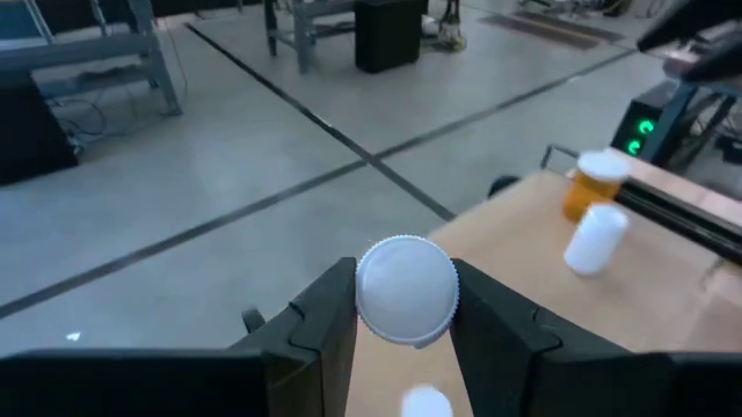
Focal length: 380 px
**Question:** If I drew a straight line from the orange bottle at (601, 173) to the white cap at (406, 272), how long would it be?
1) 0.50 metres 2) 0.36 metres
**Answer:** 2

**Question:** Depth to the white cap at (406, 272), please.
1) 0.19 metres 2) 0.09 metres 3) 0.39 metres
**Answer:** 2

